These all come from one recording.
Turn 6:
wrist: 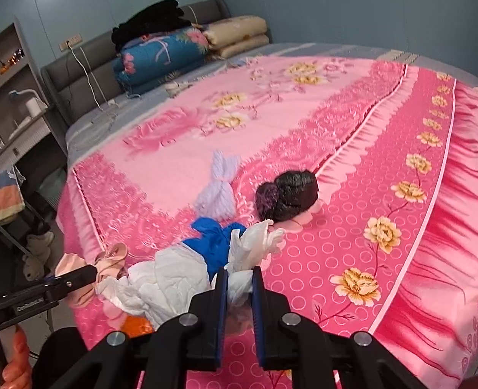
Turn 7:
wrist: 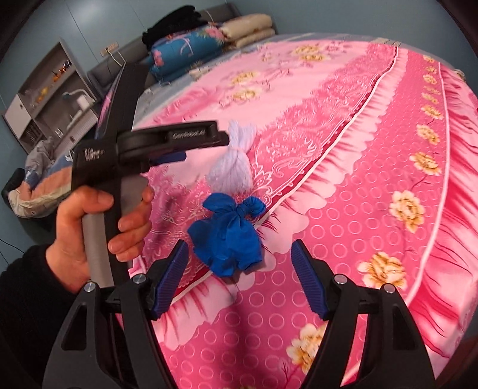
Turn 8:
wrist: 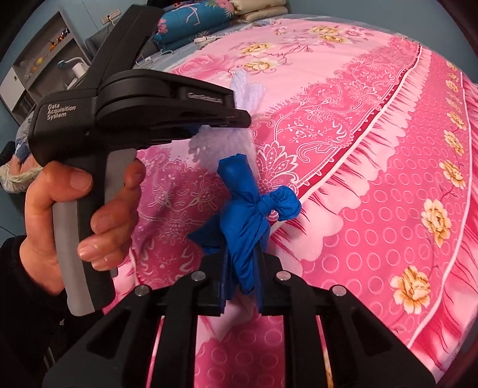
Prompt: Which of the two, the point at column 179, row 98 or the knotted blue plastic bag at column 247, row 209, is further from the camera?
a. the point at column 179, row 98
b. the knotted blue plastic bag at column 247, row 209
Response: b

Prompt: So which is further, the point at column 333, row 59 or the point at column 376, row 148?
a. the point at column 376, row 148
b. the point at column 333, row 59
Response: b

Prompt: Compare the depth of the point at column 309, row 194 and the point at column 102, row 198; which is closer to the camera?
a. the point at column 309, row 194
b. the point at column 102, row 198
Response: b

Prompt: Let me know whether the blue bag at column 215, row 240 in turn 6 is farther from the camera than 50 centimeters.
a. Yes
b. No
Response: b

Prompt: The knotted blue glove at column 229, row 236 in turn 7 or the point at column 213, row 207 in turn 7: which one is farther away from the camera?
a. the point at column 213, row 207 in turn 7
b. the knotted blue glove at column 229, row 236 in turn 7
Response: a

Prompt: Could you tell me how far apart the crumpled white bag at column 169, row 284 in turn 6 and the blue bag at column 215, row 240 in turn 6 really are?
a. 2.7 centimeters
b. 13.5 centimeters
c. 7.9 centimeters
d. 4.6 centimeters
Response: b

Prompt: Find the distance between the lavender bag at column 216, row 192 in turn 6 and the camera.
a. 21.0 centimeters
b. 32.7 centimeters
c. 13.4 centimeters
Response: b

